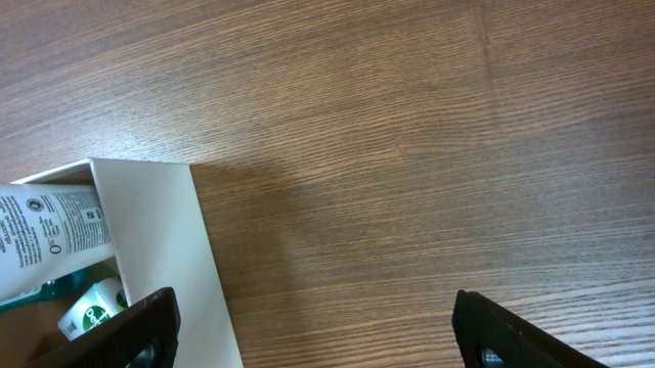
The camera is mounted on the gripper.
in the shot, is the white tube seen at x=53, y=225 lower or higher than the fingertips Higher.
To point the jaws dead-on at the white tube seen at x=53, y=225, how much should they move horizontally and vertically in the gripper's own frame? Left 0.145 meters; down 0.023 meters.
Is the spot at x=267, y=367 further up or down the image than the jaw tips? Down.
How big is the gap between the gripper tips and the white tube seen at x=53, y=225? 0.166 meters.
